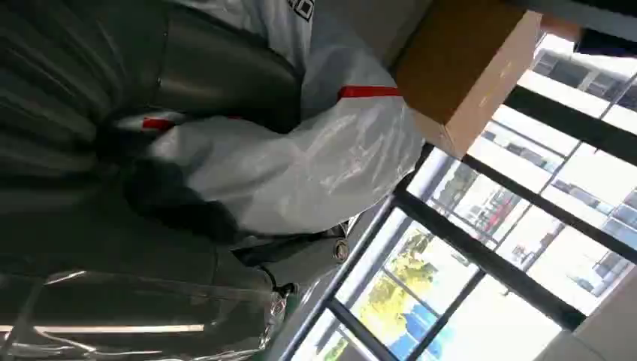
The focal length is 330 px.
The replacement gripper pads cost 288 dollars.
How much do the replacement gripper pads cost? 288 dollars
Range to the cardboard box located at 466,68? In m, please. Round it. 0.41 m
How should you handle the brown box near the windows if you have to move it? Support it from opposite sides with even, gentle pressure so that the cardboard doesn't crush.
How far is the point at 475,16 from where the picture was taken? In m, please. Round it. 0.40 m
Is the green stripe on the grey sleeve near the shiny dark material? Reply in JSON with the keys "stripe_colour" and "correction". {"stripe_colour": "red", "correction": "The stripe on the grey sleeve is red, not green."}
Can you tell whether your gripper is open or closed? No, it isn't clear here
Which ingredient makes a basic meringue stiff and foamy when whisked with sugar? Egg whites
